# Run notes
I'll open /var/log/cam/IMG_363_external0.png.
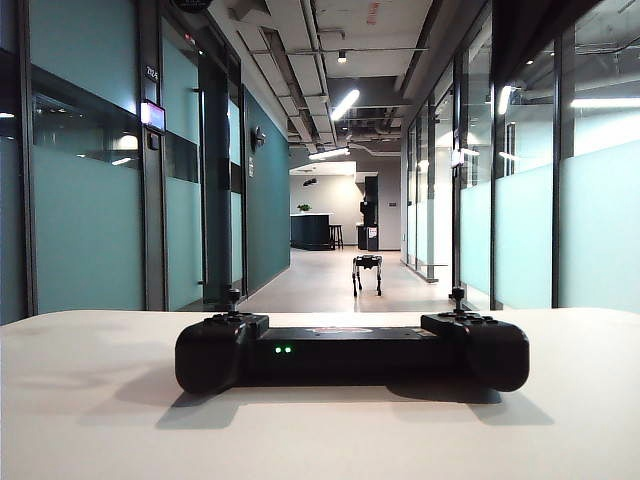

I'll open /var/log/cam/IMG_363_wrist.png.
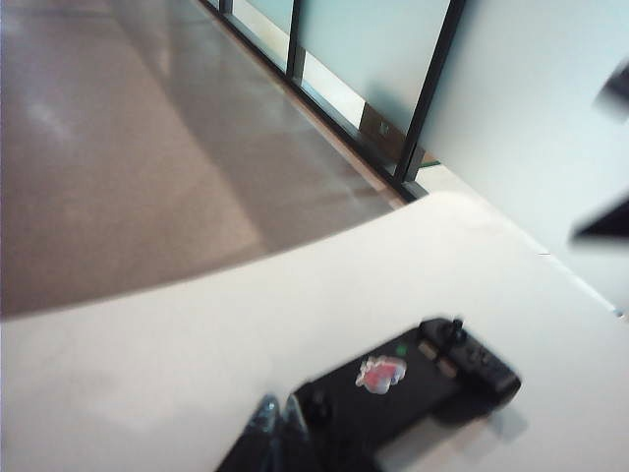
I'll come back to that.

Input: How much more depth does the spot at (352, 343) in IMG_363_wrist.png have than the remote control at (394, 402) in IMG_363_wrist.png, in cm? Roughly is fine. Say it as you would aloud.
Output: Eight centimetres
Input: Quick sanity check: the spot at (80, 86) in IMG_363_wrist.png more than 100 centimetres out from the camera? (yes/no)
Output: Yes
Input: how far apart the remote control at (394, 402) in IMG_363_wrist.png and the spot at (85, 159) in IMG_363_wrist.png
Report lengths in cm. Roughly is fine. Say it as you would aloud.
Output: One hundred ninety-two centimetres
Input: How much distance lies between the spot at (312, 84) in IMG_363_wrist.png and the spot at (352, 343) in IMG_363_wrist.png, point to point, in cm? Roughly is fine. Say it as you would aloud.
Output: Two hundred forty-eight centimetres
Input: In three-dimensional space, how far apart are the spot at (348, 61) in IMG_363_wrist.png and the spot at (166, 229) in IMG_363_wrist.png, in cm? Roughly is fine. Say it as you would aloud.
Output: One hundred twenty-seven centimetres
